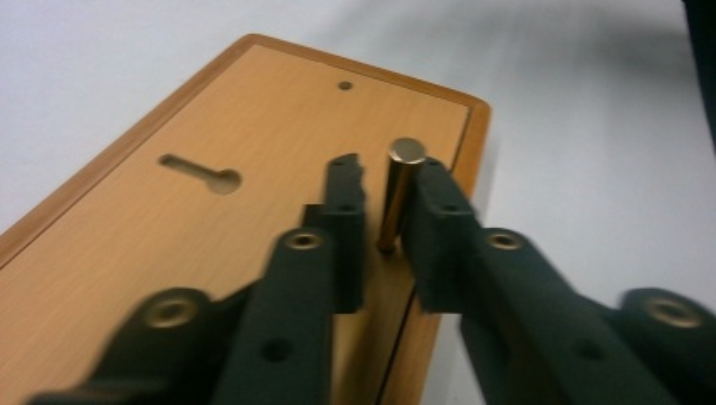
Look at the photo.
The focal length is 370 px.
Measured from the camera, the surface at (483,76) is 210 millimetres away.
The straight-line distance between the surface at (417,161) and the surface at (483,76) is 151 millimetres.
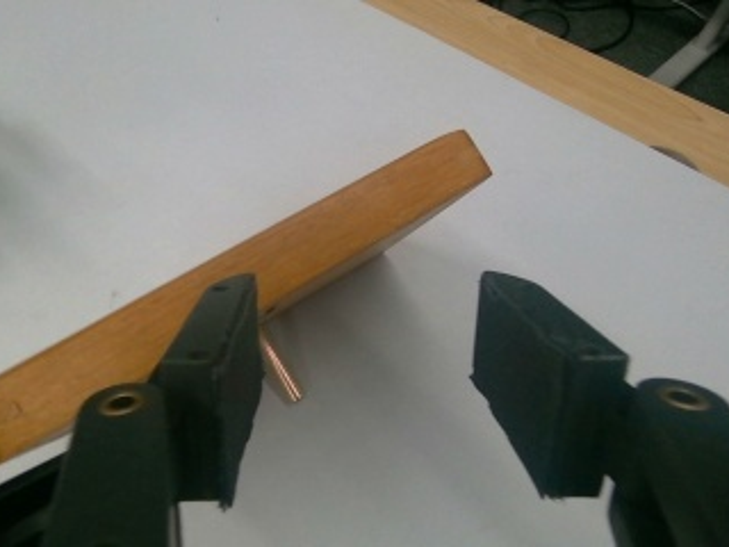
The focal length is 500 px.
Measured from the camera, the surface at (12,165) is 310 millimetres away.
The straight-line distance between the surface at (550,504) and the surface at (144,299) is 191 millimetres.
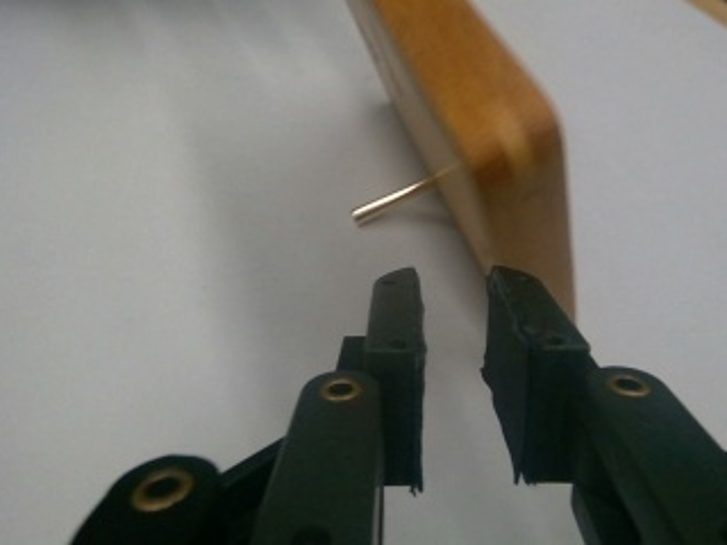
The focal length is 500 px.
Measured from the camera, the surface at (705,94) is 308 millimetres away.
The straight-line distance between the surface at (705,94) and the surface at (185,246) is 335 millimetres.
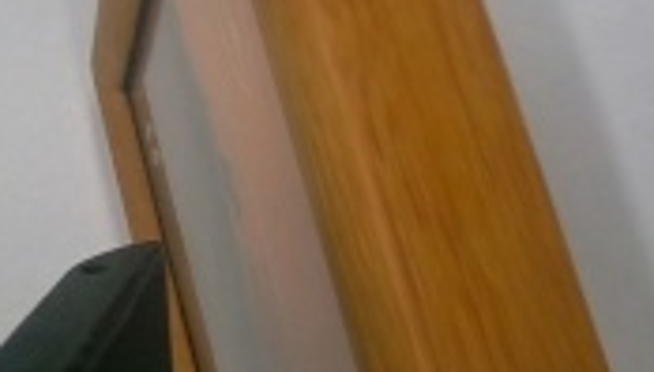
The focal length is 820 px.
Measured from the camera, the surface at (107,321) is 78 millimetres away.
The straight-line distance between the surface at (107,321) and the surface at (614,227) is 135 millimetres.
